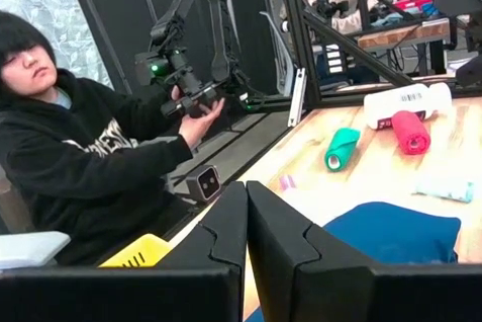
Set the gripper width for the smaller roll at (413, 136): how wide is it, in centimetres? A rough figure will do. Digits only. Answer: 4
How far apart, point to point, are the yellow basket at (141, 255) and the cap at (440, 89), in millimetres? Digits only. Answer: 568
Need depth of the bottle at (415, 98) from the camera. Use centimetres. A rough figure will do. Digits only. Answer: 58
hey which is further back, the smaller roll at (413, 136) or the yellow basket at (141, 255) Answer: smaller roll
